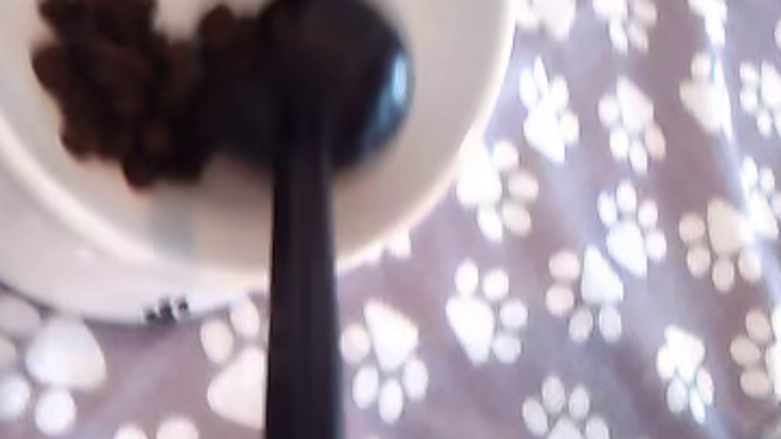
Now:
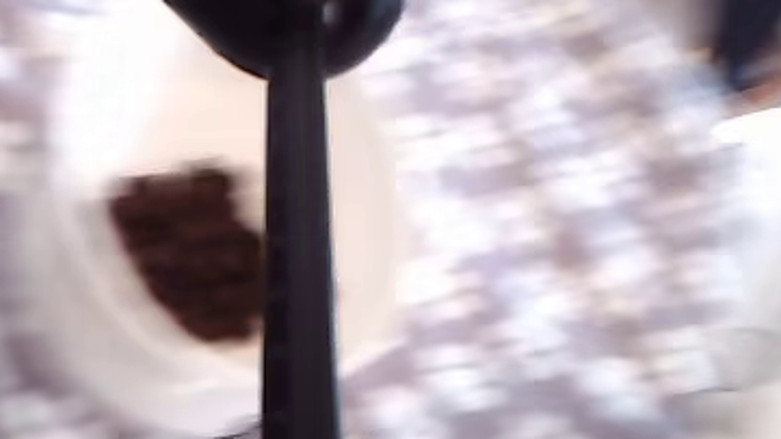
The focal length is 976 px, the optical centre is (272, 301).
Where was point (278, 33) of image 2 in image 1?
moved
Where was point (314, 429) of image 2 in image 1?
on the gripper
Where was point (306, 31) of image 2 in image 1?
moved
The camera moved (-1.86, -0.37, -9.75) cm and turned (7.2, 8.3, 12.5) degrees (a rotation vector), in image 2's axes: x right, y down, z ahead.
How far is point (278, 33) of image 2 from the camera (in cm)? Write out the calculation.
In image 1: it moved, so can't triangulate
Depth by eye ≈ 16.3 cm
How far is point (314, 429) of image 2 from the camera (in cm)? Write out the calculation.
In image 1: it moves with the camera, so can't triangulate
Depth by eye ≈ 10.6 cm
